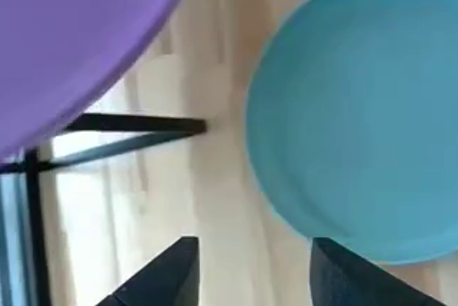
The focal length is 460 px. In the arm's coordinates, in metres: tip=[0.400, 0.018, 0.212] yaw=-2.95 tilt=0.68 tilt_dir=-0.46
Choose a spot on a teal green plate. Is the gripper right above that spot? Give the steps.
Teal green plate: pixel (403, 110)
Spot straight below the gripper: (420, 221)
Error right in the picture ≈ -0.009 m
Error up in the picture ≈ 0.071 m
Picture right, in the arm's axes = (cos(yaw), sin(yaw)) = (cos(-2.95), sin(-2.95)) = (-0.982, -0.190)
Picture up, in the arm's axes = (-sin(yaw), cos(yaw)) = (0.190, -0.982)
Move = error right × picture right + error up × picture up = -0.009 × (-0.982, -0.190) + 0.071 × (0.190, -0.982) = (0.022, -0.068) m
New position = tip + move = (0.400, 0.018) + (0.022, -0.068) = (0.422, -0.050) m
Length of the move = √(0.022² + (-0.068)²) = 0.071 m
Lined up (within 0.02 m)? 0.071 ≥ 0.02, so no
